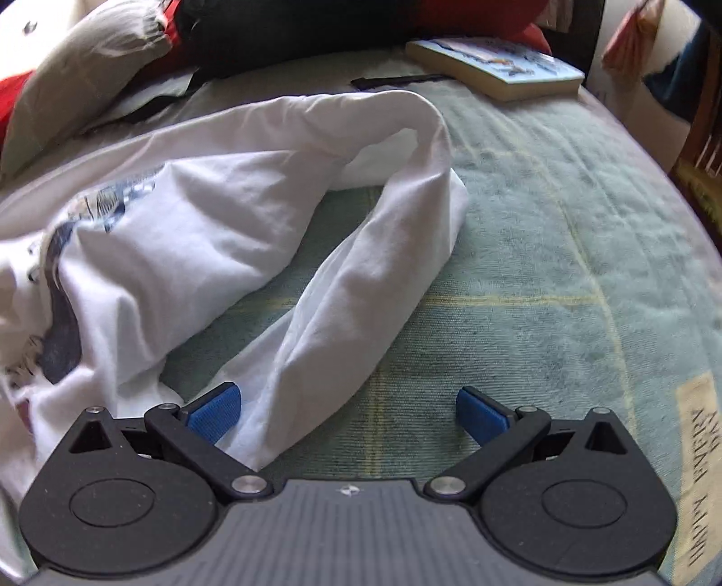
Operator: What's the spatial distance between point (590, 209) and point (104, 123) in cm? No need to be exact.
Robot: 61 centimetres
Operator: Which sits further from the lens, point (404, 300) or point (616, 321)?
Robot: point (616, 321)
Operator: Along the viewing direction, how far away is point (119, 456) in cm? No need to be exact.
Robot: 5 centimetres
